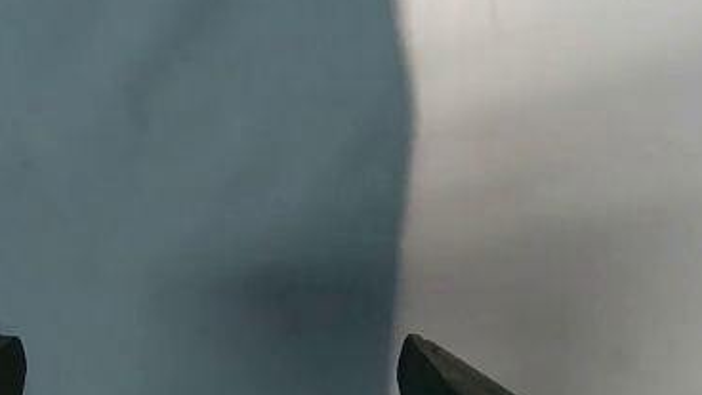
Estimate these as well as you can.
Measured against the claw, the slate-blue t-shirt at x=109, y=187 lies left.
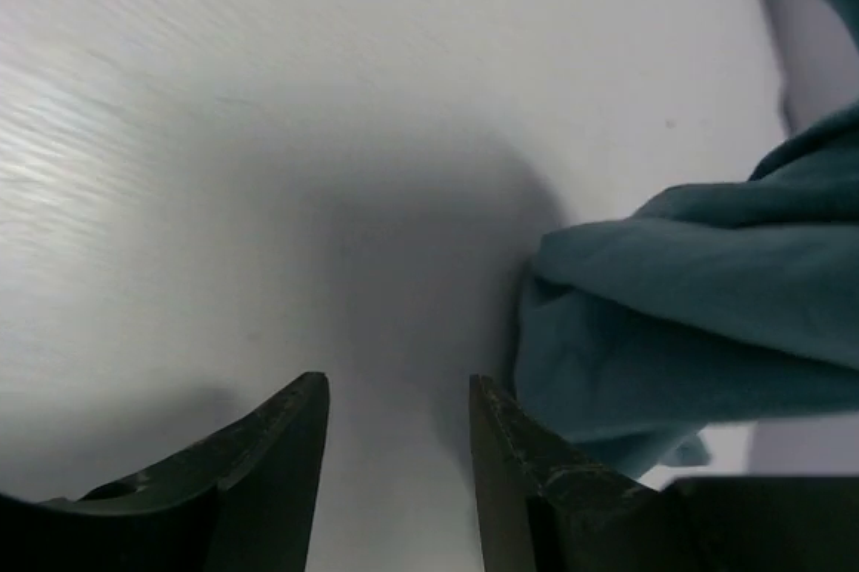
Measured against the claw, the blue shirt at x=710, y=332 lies right.
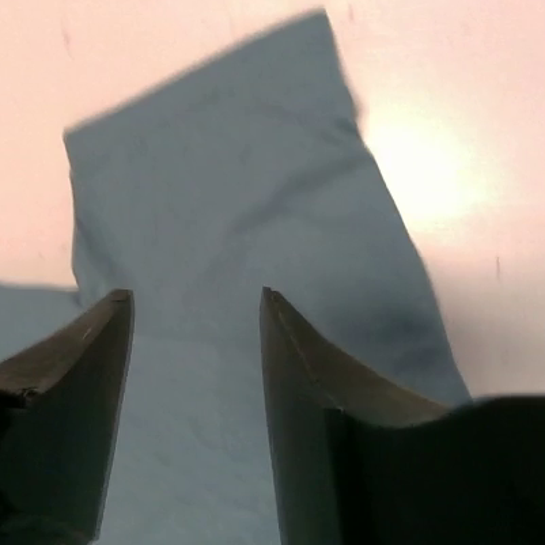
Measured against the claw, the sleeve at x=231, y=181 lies right.
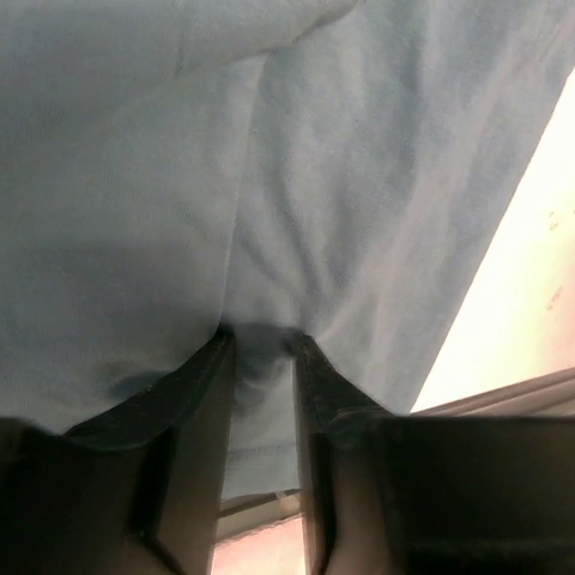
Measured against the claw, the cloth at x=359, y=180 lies right.
